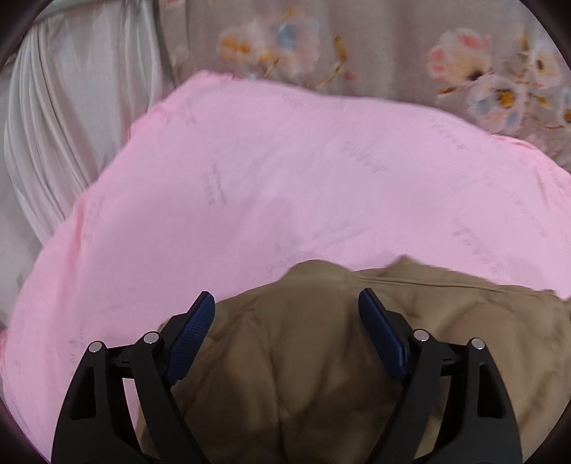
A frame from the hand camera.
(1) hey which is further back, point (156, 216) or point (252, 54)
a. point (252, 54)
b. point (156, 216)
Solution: a. point (252, 54)
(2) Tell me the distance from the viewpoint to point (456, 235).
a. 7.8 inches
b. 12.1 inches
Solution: a. 7.8 inches
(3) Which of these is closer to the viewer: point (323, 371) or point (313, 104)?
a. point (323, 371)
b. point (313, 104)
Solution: a. point (323, 371)
